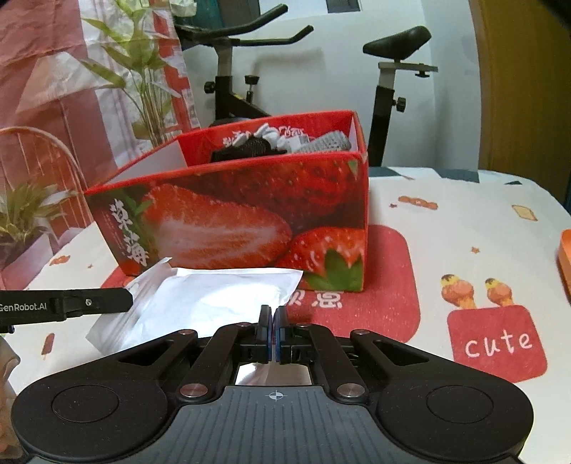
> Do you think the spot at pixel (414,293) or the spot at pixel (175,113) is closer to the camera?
The spot at pixel (414,293), it seems.
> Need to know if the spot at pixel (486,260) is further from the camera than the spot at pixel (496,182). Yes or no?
No
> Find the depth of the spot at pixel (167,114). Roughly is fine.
I'd say 71 centimeters.
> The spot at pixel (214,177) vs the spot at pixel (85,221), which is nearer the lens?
The spot at pixel (214,177), it seems.
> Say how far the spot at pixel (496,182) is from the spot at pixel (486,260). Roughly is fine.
approx 27 centimeters
